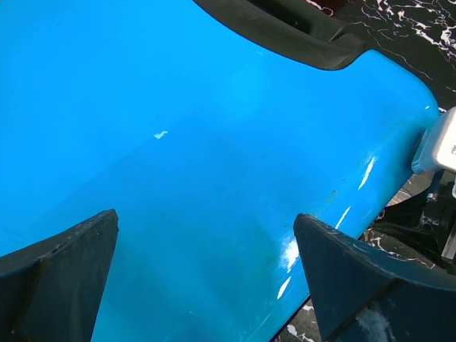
Question: How far should you strafe to line up with the black handle at (x=272, y=17)? Don't use digits.
Answer: right by two inches

Question: Is the black handle at (x=272, y=17) still farther away than 10 inches along the line the tool tip is pointing?
Answer: no

